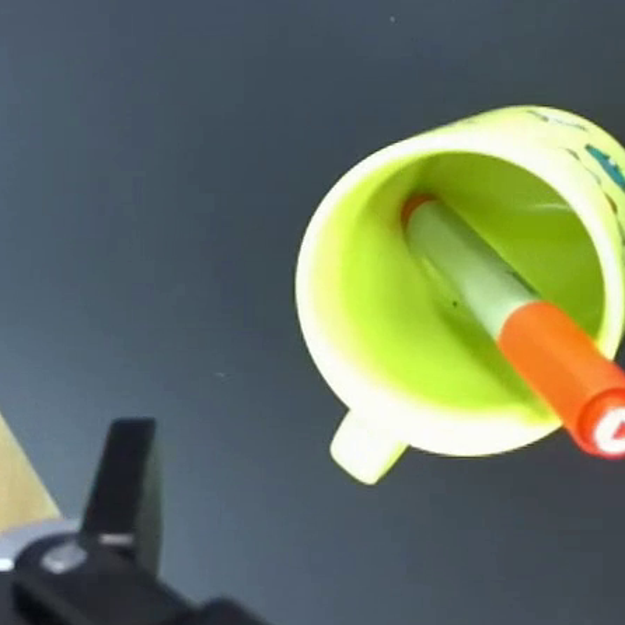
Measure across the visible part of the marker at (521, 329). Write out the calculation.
Actual size: about 1.8 cm
Endpoints: (500, 351), (550, 302)
Size in the image = sqrt((550 - 500)^2 + (351 - 302)^2) = 70 px
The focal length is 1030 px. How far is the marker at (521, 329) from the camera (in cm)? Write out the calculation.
Depth = focal length * actual size / size in the image = 1030 * 1.8 / 70 = 26.5 cm
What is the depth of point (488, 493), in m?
0.382
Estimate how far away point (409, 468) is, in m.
0.394
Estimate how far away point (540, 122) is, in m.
0.293
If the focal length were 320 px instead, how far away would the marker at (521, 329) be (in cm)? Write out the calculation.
Depth = focal length * actual size / size in the image = 320 * 1.8 / 70 = 8.2 cm
